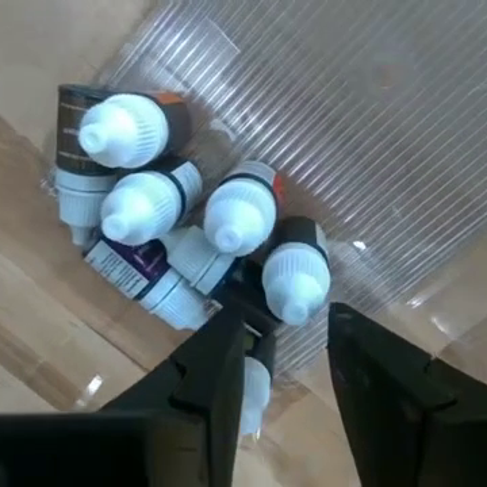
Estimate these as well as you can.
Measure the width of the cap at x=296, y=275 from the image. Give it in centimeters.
1.9 cm
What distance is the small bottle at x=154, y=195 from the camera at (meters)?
0.110 m
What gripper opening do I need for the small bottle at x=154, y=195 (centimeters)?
1.6 cm
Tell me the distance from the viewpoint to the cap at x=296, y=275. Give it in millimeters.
108 mm
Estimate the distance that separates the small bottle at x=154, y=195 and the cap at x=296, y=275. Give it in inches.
1.6 in
